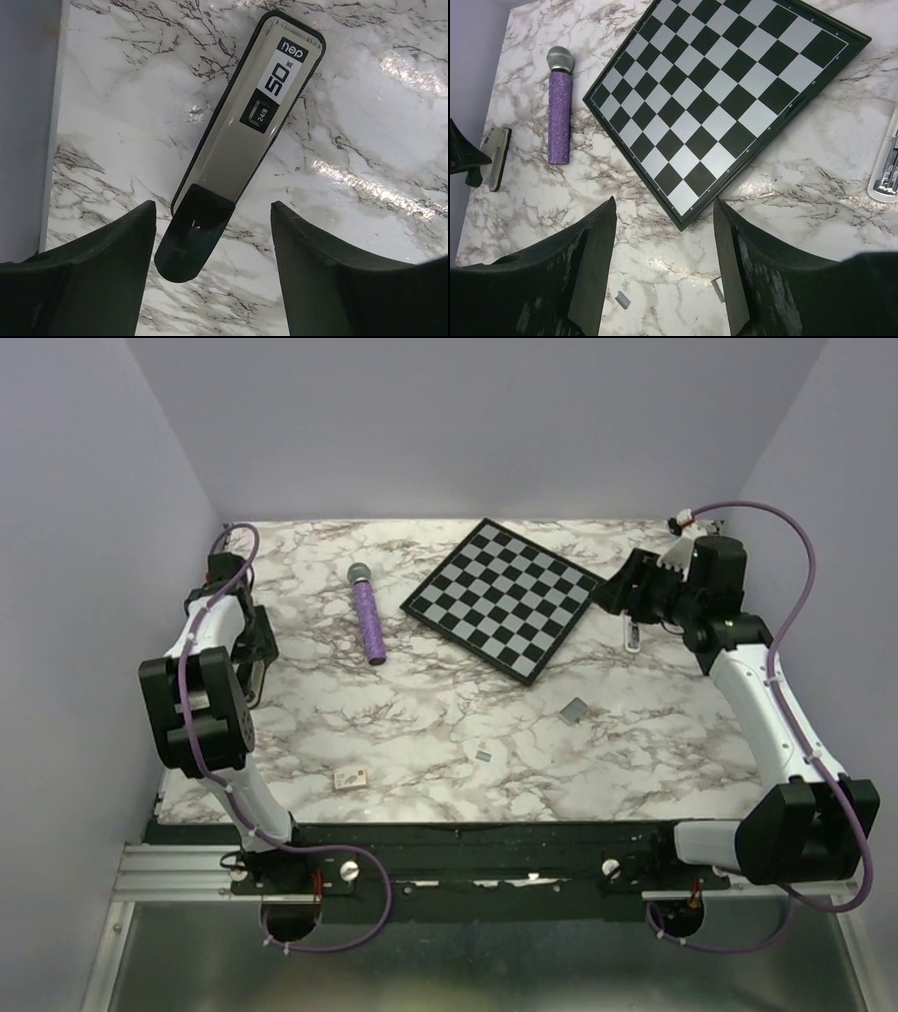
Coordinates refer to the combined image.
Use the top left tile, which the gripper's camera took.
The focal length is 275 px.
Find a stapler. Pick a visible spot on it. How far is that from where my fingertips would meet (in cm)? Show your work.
Where the fingertips would meet: at (214, 206), depth ≈ 14.9 cm
Stapler: at (241, 133), depth ≈ 12.7 cm
Forward = object depth − fingertip depth = 12.7 − 14.9 = -2.2 cm
Right of the fingertips ≈ 1.4 cm
Down from the fingertips ≈ -3.6 cm
Straight-line distance = √(forward² + right² + down²) = √((-2.2)² + 1.4² + (-3.6)²) = 4.4 cm
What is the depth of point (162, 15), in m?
0.15
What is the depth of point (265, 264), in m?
0.22
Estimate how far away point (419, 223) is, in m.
0.18
